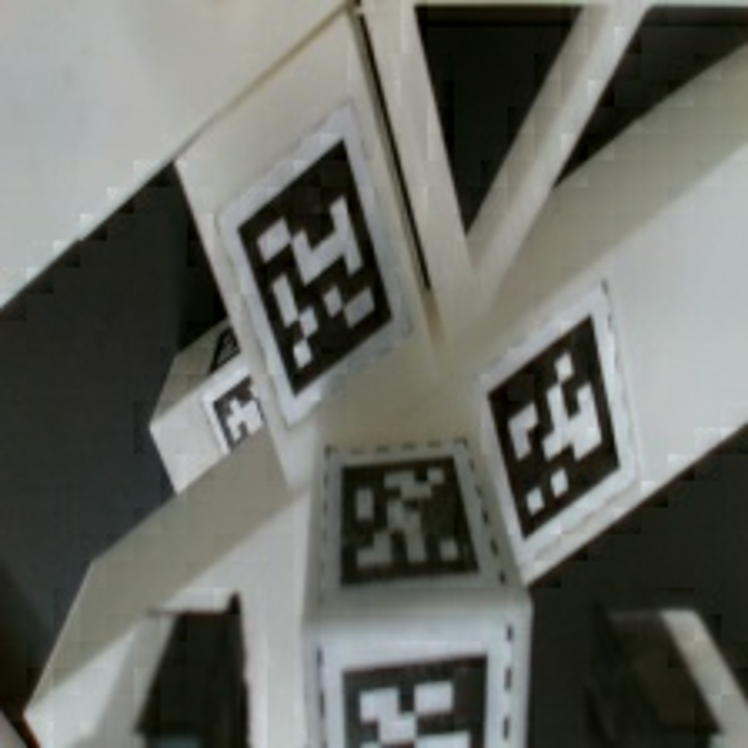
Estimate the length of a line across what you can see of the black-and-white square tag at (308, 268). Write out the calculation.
Physical size: about 2.3 cm
Endpoints: (252, 288), (384, 242)
Size in pixels = sqrt((384 - 252)^2 + (288 - 242)^2) = 140 px
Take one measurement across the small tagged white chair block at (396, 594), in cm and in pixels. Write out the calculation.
Physical size: about 3.0 cm
Endpoints: (308, 594), (525, 594)
Size in pixels = 525 - 308 = 217 px
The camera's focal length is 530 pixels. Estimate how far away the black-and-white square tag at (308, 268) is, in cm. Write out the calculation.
Depth = focal length * physical size / size in pixels = 530 * 2.3 / 140 = 8.7 cm
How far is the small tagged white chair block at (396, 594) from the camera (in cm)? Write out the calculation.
Depth = focal length * physical size / size in pixels = 530 * 3.0 / 217 = 7.3 cm
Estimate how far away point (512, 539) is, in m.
0.105
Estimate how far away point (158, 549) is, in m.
0.117
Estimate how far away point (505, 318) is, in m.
0.098
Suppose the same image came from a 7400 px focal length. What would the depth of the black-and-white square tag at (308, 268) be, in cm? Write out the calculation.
Depth = focal length * physical size / size in pixels = 7400 * 2.3 / 140 = 121.6 cm
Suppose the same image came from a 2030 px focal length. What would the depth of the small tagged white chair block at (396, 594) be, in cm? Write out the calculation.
Depth = focal length * physical size / size in pixels = 2030 * 3.0 / 217 = 28.1 cm
